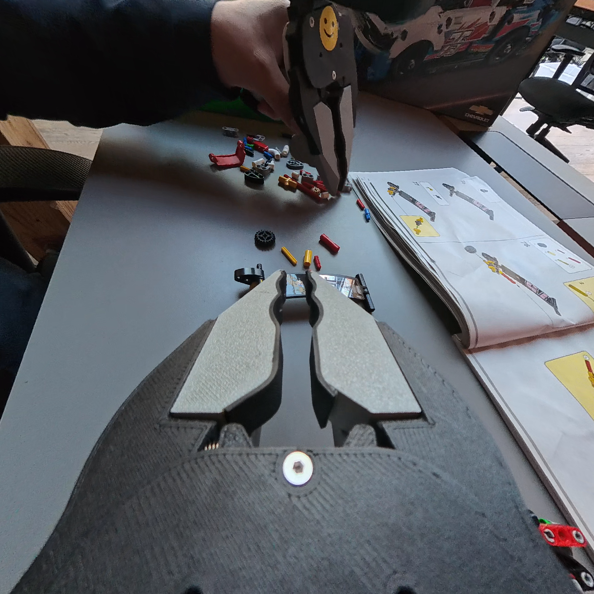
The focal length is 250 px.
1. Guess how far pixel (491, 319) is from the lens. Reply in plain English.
Measured from the camera, pixel (491, 319) is 8.2 in away.
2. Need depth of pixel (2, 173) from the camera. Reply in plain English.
Pixel (2, 173) sits 11.0 in from the camera.
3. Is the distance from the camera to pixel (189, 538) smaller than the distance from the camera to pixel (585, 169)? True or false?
true
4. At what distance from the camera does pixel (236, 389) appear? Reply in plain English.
Measured from the camera, pixel (236, 389) is 2.7 in away.
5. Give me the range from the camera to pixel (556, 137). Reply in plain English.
The camera is separated from pixel (556, 137) by 93.5 in.
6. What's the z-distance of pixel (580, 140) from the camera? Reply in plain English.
Along the camera's viewing axis, pixel (580, 140) is 95.9 in out.
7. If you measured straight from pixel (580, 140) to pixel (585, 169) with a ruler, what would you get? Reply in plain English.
distance from pixel (580, 140) to pixel (585, 169) is roughly 26.8 in
